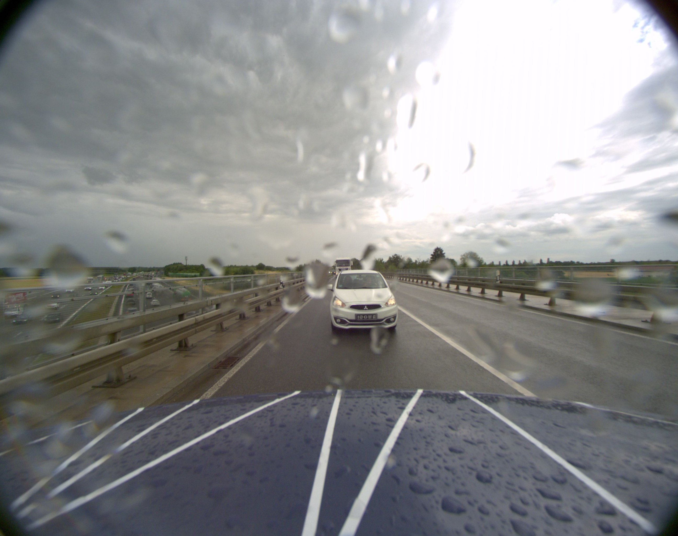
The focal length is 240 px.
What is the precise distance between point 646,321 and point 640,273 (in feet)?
12.0

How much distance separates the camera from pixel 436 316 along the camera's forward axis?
7843 millimetres

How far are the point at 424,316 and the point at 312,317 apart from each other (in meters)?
3.78

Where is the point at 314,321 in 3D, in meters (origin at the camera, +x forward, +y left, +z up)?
(7.69, 0.83, -1.64)

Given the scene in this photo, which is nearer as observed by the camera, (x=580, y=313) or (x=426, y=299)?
(x=580, y=313)

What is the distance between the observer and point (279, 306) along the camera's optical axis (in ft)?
33.8

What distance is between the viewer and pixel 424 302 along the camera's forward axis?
36.0ft

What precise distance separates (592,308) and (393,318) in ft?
18.7

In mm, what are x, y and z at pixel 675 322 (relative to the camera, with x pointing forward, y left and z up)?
(4936, -6946, -1061)

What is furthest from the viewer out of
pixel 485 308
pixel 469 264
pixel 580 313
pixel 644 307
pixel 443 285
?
pixel 469 264

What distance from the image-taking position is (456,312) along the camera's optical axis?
850cm

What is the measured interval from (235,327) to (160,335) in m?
1.75

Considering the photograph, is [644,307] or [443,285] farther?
[443,285]

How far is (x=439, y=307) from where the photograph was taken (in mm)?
9542

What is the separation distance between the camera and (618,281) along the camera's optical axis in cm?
893

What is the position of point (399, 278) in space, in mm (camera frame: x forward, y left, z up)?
(30783, -7614, -1010)

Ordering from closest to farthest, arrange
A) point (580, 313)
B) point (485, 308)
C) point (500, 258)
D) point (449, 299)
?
point (580, 313) < point (485, 308) < point (500, 258) < point (449, 299)

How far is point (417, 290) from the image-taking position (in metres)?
16.5

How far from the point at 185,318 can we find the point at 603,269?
14220mm

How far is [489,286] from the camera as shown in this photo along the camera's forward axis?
11.2m

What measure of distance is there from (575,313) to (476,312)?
8.61 ft

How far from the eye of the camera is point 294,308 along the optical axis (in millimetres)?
10568

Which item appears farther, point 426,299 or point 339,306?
point 426,299
